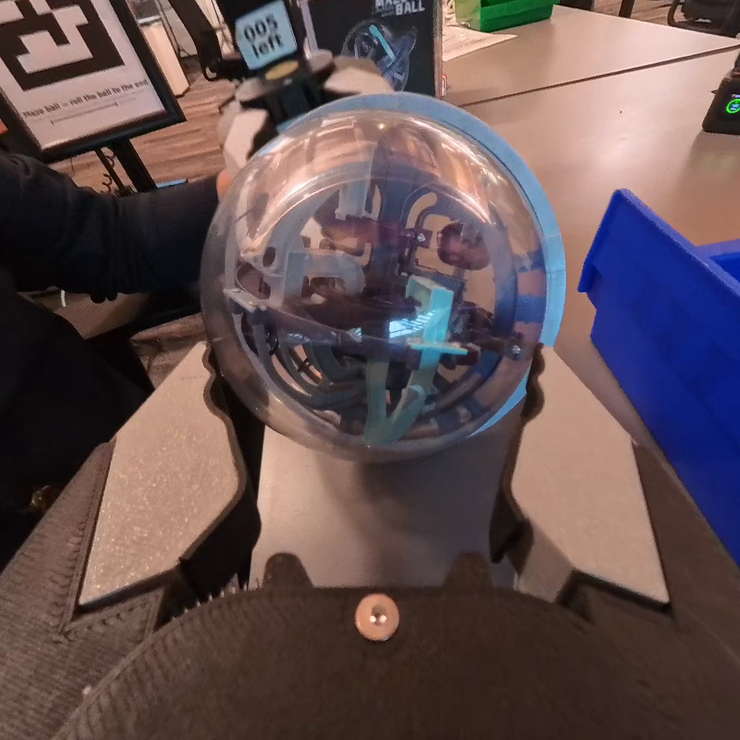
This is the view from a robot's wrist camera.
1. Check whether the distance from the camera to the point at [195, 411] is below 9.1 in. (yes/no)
yes
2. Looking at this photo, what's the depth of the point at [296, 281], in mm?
The depth is 125 mm.
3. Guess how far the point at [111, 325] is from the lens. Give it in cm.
45.0 cm, roughly.
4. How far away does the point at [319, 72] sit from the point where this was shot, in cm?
Maybe 24.1 cm.
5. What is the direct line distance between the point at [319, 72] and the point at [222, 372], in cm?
approx 22.7 cm
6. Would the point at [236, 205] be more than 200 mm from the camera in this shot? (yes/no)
no
